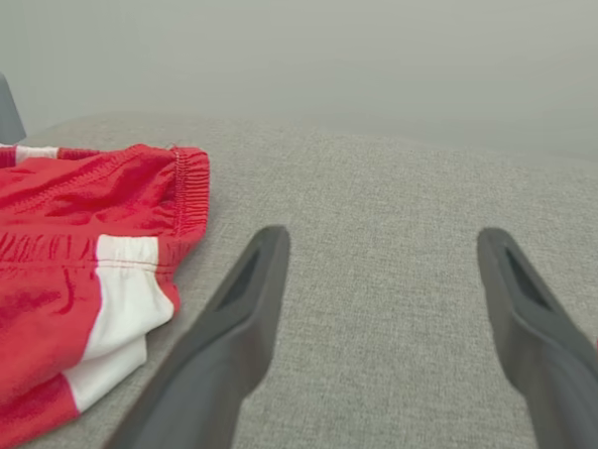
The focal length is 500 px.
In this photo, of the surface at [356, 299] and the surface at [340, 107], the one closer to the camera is the surface at [356, 299].
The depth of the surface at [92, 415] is 20.0cm.
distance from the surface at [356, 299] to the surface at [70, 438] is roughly 12.2cm
